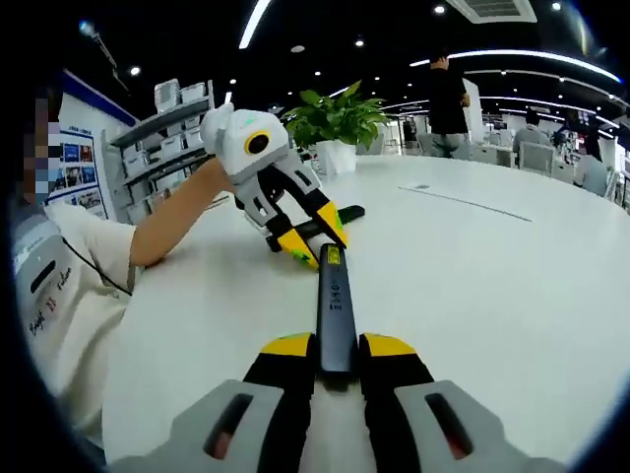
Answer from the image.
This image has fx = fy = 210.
Which is the more distant of the laser pointer and the potted plant?

the potted plant

How much is the width of the laser pointer? Use meters.

0.023 meters

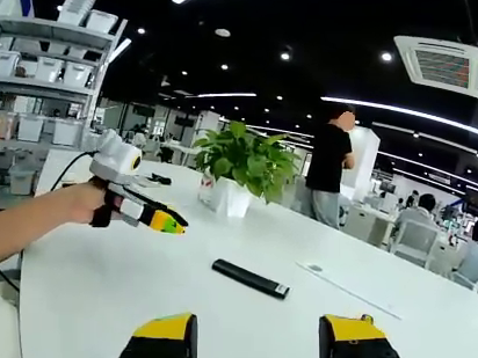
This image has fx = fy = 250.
Which is the more distant of the remote and the person?

the person

